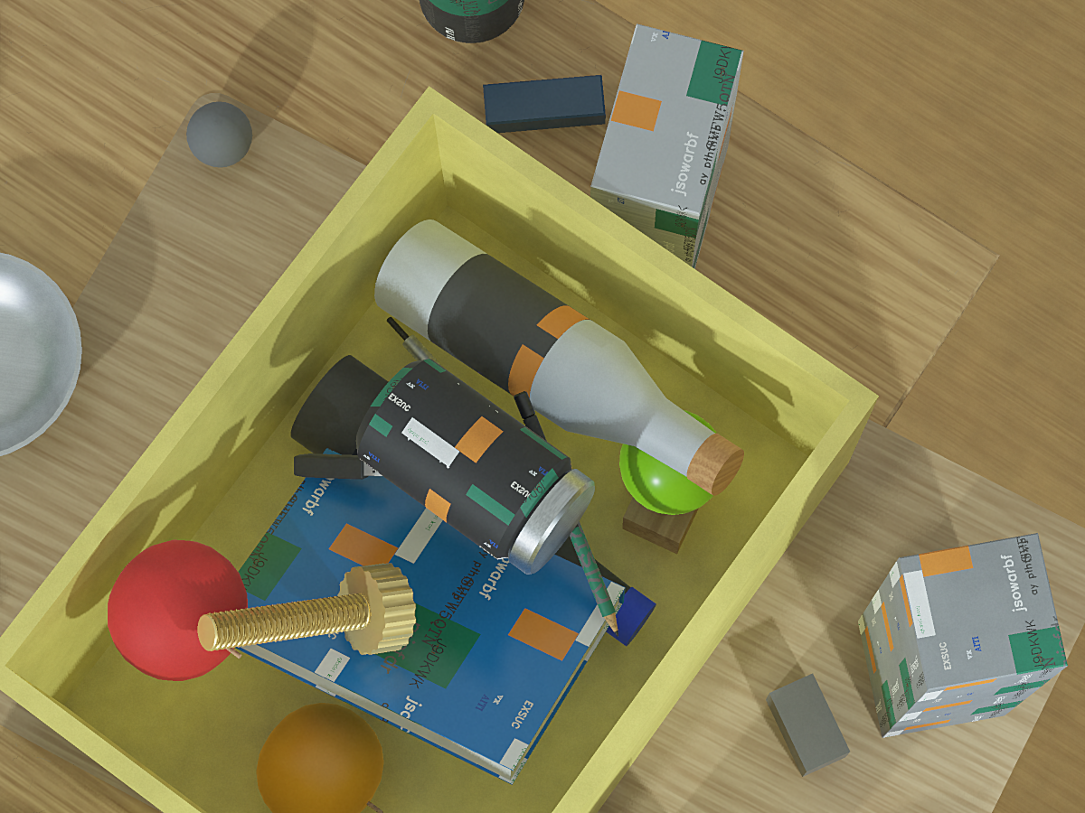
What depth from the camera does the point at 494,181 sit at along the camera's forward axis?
153.4 cm

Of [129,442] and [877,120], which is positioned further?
[877,120]

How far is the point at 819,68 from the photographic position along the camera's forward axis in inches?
104.20

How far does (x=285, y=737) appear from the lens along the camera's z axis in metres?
1.516

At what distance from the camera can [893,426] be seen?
2563 mm

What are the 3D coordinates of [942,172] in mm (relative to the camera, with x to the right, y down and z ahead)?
(386, -226, 2620)

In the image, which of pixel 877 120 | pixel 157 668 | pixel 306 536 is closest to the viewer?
pixel 157 668

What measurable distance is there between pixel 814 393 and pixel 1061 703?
43.46 inches

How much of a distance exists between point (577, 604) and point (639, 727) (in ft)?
0.376

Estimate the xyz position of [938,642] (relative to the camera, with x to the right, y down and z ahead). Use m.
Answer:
(0.201, 0.120, 1.377)

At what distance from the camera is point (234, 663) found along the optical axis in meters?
1.592

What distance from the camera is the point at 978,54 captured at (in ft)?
8.687

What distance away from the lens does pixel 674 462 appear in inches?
58.74

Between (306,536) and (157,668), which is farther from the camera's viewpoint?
(306,536)

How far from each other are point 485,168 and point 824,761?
38.7cm

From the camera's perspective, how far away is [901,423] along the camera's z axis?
8.411 feet

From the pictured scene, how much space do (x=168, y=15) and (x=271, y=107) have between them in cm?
9.0
